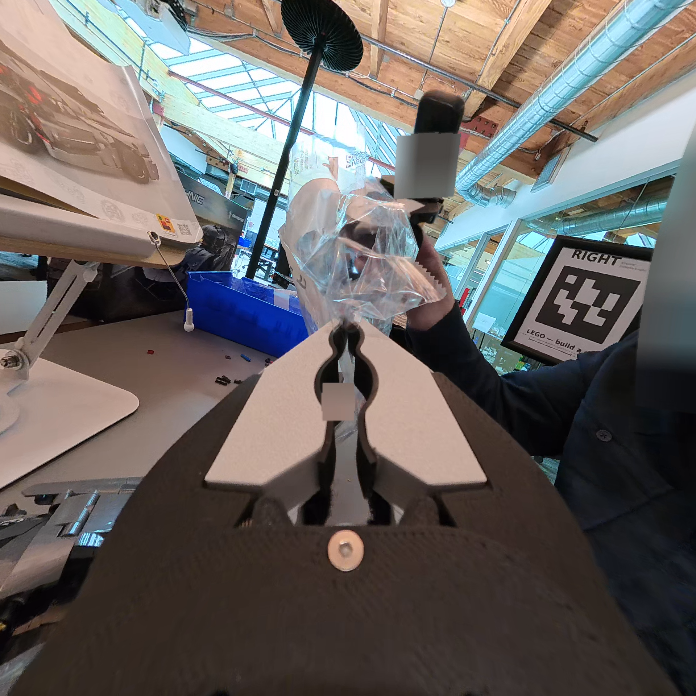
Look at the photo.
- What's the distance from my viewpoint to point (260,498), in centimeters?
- Maybe 6.2 cm.
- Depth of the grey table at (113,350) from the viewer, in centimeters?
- I'd say 39.7 cm.
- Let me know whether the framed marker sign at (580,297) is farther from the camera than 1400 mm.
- no
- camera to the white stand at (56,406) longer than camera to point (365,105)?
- no
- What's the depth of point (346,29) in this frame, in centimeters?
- 129.7 cm or so.
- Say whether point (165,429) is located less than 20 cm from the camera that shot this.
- no
